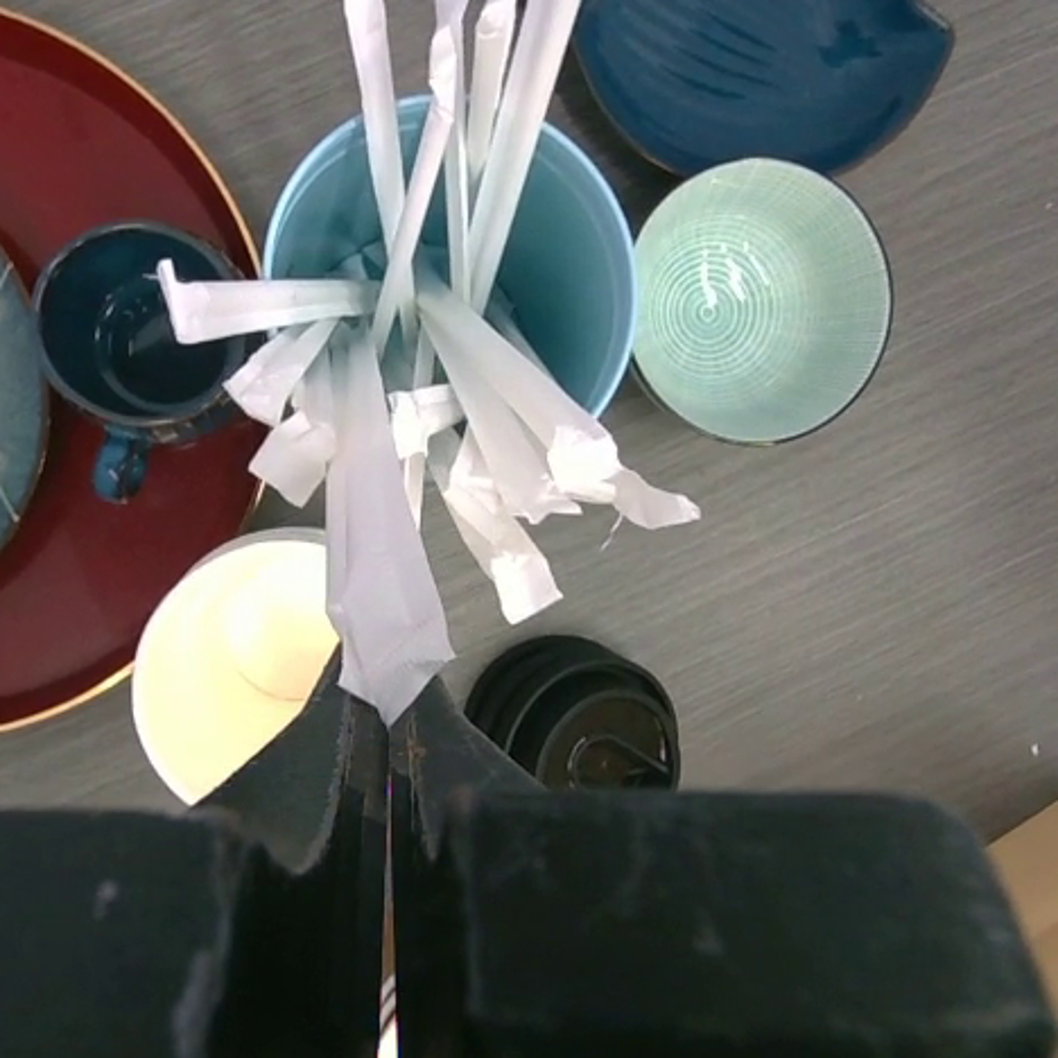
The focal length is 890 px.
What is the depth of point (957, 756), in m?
0.430
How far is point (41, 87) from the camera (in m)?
0.372
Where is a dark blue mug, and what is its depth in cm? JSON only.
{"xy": [118, 362], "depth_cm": 37.4}
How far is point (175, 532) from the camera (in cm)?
38.8
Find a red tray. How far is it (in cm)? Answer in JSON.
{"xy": [7, 111], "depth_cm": 37.3}
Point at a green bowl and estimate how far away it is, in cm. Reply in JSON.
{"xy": [767, 299], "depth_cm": 37.9}
